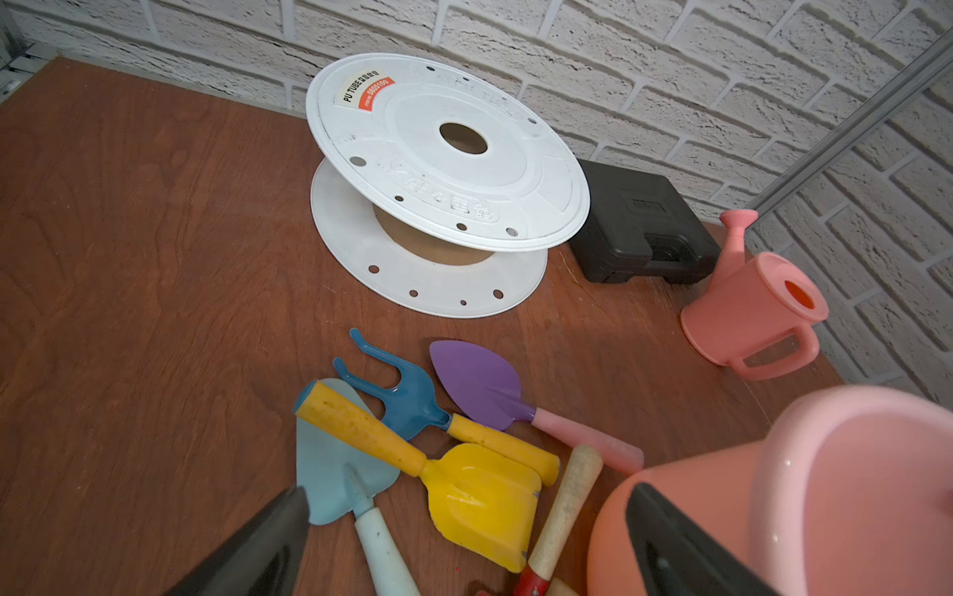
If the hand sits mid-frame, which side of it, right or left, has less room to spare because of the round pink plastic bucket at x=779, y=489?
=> right
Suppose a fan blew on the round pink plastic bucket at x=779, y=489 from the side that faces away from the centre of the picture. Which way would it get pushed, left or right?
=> left
